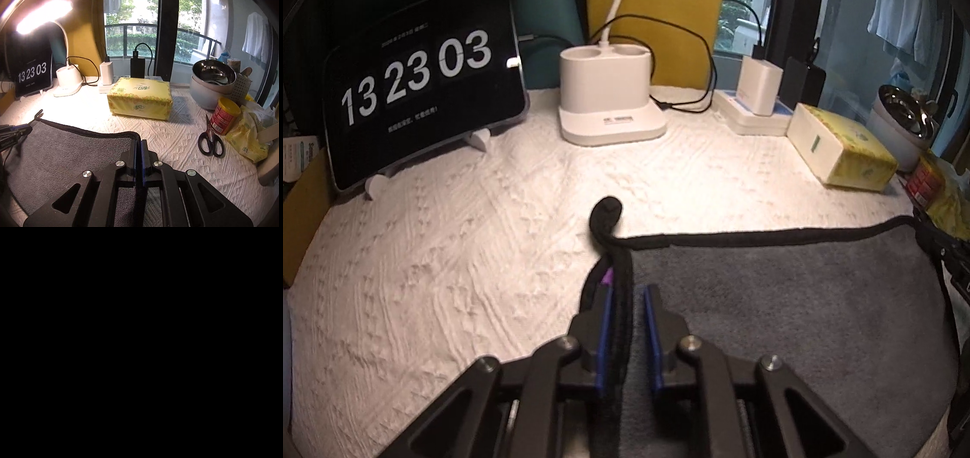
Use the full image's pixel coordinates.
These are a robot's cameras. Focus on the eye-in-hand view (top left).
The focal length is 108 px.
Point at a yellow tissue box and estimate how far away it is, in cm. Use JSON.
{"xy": [141, 98], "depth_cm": 18.6}
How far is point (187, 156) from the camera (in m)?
0.149
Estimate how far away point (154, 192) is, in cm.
11.0
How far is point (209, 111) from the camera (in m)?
0.235
